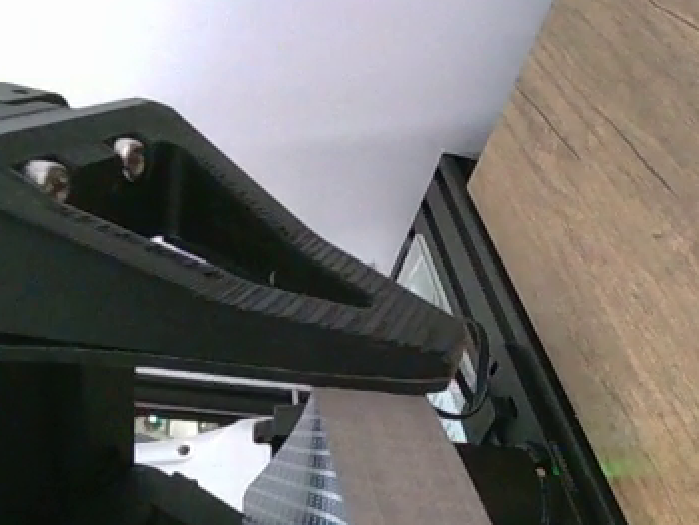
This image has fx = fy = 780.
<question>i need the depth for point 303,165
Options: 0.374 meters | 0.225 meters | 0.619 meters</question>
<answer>0.619 meters</answer>
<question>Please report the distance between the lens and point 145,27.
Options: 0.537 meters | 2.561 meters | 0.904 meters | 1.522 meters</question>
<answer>0.537 meters</answer>
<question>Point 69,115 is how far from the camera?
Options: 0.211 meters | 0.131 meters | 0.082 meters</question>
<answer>0.131 meters</answer>
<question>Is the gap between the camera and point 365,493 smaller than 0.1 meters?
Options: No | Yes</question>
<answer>Yes</answer>
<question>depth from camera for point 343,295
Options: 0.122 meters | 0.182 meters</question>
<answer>0.122 meters</answer>
